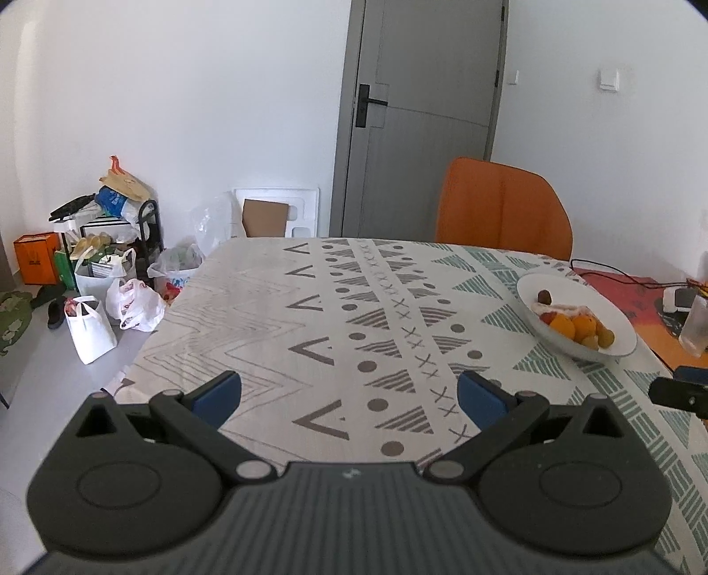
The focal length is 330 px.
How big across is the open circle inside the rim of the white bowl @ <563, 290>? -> About 0.192 meters
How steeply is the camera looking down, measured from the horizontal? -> About 30 degrees
